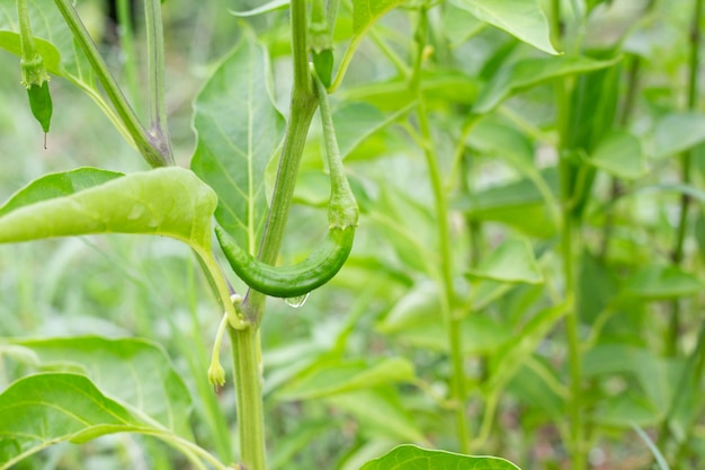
Find the distance between the green chili pepper at (x=326, y=250) and the chili plant leaf at (x=239, y=139). Use cm. -> 11.5 cm
Could you tell me the width of the chili plant leaf at (x=239, y=139) (cm)? -> 3.2 cm
Tell me how far into the scene the chili plant leaf at (x=239, y=139) sits, measured from the camera. Use cm. -> 46.8 cm
